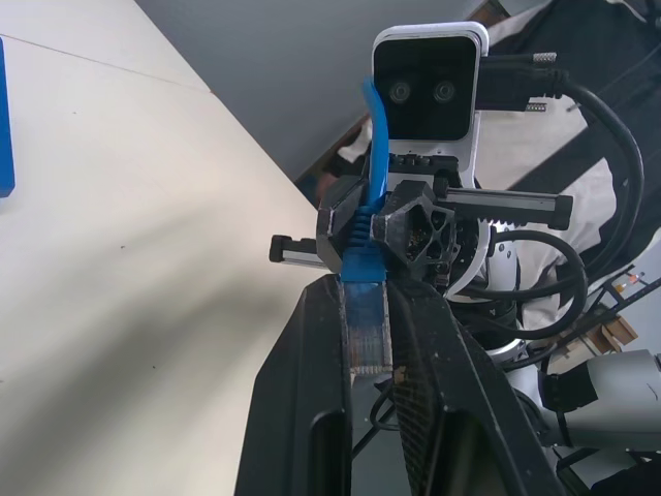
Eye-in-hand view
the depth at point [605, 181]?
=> The depth of point [605, 181] is 30.6 in.
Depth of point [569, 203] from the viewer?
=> From where the picture was taken, point [569, 203] is about 5.4 in away.
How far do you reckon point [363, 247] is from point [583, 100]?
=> The distance from point [363, 247] to point [583, 100] is 4.7 in.
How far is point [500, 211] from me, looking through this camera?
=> The distance from the camera to point [500, 211] is 5.8 in.
